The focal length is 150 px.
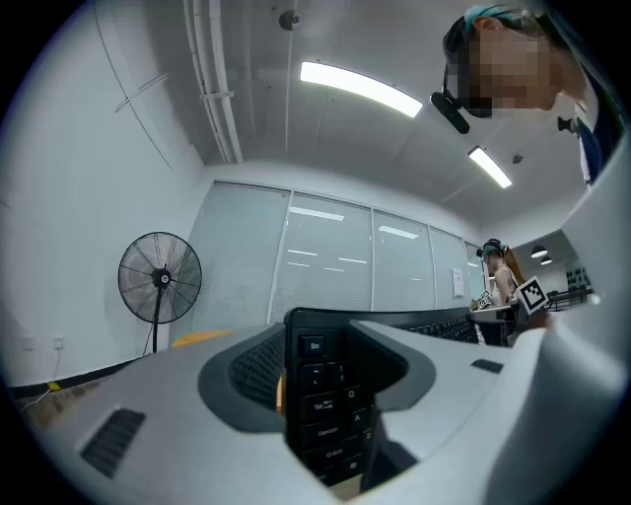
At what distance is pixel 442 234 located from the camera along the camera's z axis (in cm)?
214.3

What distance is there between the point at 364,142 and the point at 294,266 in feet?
7.30

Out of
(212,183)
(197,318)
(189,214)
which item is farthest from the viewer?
(212,183)

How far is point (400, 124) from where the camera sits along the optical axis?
1598 mm

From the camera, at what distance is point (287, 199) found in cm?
171.1

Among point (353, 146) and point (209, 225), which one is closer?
point (209, 225)

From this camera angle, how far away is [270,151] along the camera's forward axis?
6.008 feet

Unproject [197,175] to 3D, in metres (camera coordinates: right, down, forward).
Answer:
(-1.475, -0.975, 1.442)

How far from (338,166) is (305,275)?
1.64 meters

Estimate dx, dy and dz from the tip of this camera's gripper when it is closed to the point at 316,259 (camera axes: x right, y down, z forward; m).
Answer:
(0.003, 0.021, 1.479)

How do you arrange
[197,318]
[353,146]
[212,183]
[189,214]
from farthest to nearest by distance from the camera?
[353,146] > [212,183] > [189,214] > [197,318]

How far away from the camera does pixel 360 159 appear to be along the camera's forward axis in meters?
2.12

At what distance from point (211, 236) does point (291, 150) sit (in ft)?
5.24

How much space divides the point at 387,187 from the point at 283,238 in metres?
1.78

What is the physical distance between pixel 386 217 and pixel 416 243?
1.967 ft

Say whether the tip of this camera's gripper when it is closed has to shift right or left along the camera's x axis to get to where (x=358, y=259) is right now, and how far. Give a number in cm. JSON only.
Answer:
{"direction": "right", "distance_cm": 48.4}

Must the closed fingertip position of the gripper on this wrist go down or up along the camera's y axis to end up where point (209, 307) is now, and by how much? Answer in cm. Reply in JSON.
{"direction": "down", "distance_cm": 48.8}

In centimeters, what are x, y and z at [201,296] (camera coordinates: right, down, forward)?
(-115.5, 44.0, 125.8)

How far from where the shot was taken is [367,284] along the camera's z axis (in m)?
1.63

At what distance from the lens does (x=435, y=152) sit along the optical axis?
1.84 metres

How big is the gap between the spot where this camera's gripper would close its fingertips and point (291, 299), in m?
1.41

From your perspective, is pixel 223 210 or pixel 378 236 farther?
pixel 378 236

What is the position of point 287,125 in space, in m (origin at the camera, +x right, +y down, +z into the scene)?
(-0.339, -1.515, 1.434)

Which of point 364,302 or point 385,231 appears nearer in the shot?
point 364,302

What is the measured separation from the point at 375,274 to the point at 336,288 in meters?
0.51

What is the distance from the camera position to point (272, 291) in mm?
1414

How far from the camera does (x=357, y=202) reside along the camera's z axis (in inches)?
73.63
